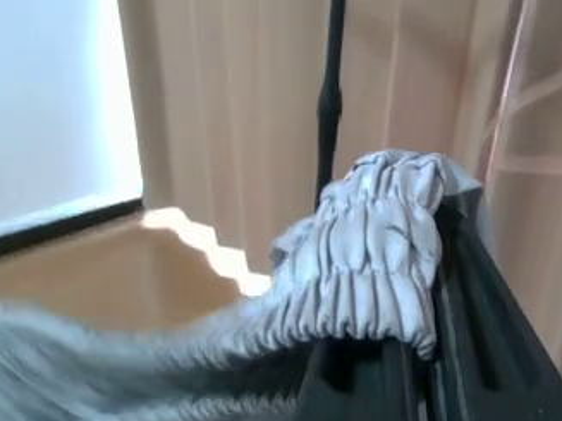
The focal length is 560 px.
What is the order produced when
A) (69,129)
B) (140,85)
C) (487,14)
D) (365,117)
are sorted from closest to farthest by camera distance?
(487,14)
(365,117)
(140,85)
(69,129)

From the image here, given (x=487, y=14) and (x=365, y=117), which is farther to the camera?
(x=365, y=117)

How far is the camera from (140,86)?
156.5cm

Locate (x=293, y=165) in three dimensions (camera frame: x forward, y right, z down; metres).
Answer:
(1.232, 0.031, -0.095)

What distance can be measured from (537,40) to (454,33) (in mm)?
129

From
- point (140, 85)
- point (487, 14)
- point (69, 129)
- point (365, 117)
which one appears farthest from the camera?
point (69, 129)

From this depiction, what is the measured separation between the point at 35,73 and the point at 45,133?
0.658 ft

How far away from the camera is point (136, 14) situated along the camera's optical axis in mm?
1433

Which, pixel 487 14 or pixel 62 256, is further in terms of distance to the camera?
pixel 62 256

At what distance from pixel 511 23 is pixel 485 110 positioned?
13.7cm

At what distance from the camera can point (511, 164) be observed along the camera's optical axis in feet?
2.77

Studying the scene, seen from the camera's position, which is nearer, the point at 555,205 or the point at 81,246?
the point at 555,205

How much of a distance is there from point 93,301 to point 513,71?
1.37 meters

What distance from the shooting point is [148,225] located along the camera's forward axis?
75.41 inches

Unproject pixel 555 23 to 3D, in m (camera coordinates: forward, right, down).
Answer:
(0.725, 0.372, -0.255)

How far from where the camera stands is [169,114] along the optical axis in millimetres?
1502

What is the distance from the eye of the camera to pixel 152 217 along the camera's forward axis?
6.017 feet

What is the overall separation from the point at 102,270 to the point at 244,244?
1.922 feet

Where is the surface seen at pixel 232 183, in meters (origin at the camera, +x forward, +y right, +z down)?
(1.433, -0.112, -0.066)

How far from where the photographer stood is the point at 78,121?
2.07 metres

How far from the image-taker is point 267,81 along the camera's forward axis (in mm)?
1180

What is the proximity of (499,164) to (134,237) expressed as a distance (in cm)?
142.7

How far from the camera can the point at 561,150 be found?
78.0 centimetres
